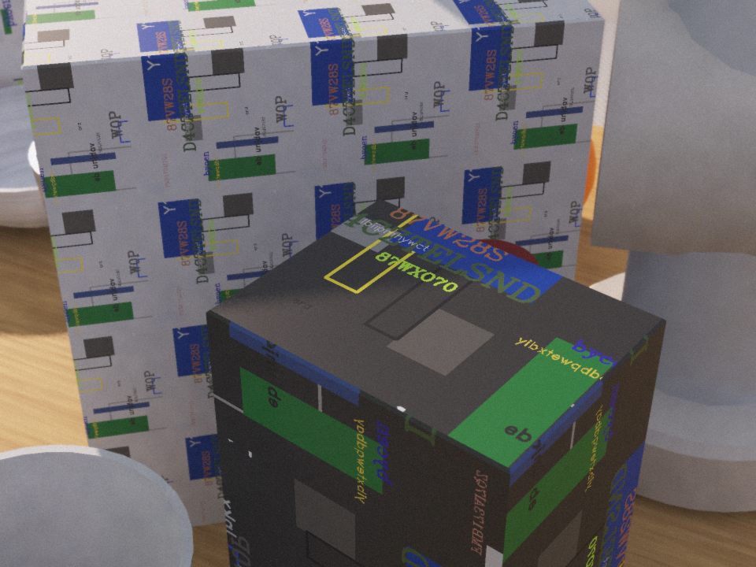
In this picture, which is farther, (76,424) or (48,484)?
(76,424)

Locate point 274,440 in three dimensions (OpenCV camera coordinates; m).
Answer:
(-0.027, 0.041, 0.319)

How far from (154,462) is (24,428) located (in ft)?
0.316

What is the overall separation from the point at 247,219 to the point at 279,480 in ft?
0.343

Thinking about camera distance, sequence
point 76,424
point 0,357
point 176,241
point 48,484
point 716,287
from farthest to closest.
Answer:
point 0,357 → point 76,424 → point 716,287 → point 176,241 → point 48,484

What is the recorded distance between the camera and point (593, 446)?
30.1 cm

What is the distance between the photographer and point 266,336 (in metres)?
0.302

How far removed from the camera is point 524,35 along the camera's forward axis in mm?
383

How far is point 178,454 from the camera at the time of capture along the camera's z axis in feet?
1.480

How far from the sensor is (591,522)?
1.057ft

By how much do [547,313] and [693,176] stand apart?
129 mm

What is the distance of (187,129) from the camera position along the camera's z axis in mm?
377

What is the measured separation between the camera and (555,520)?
0.299 meters

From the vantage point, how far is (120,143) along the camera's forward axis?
1.229 feet

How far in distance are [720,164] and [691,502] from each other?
140mm

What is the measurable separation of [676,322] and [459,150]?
4.82 inches

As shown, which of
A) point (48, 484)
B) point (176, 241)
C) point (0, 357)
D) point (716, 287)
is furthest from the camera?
point (0, 357)

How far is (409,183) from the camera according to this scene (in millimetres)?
405

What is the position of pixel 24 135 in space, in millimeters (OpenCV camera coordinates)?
(-199, -83, 694)

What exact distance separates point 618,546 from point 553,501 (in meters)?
0.068

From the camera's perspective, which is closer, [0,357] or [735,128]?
[735,128]

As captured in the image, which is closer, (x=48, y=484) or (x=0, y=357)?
(x=48, y=484)

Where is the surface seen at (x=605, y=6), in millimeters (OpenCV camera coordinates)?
(517, -628, 2800)
